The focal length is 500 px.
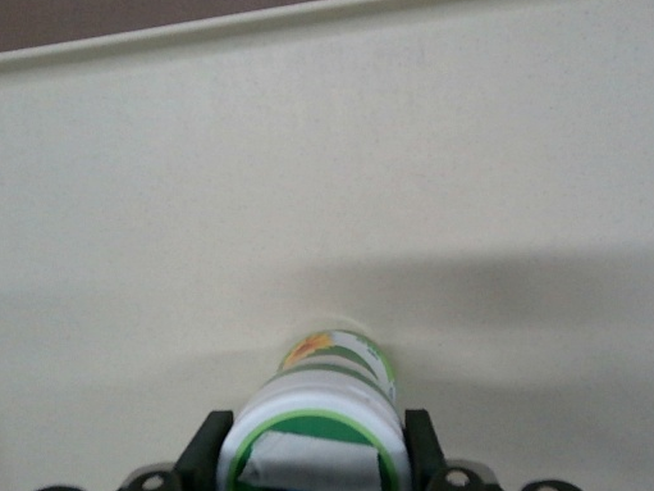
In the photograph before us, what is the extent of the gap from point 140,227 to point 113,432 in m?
0.10

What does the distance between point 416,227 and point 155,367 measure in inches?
5.19

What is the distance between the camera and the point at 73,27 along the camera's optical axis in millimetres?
213

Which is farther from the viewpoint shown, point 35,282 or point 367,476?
point 35,282

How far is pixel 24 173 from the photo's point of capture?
0.22 metres

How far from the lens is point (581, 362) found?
7.80 inches

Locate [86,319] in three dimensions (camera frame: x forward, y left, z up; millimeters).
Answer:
(226, 108, -34)

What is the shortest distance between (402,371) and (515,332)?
5.0 centimetres

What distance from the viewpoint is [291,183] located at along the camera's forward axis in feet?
0.68

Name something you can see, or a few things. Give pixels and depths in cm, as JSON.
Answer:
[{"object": "green gum", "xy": [318, 463], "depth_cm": 12.9}, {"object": "tray", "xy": [539, 144], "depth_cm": 19.1}]

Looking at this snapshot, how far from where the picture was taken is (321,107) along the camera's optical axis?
7.93 inches

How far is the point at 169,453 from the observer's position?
228 mm

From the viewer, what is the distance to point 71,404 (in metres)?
0.23

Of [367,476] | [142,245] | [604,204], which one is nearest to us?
[367,476]

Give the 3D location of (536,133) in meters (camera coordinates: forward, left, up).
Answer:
(0.191, -0.083, 0.044)

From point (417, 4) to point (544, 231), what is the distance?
0.10 m

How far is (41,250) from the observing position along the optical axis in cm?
22.5

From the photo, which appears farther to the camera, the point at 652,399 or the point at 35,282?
the point at 35,282
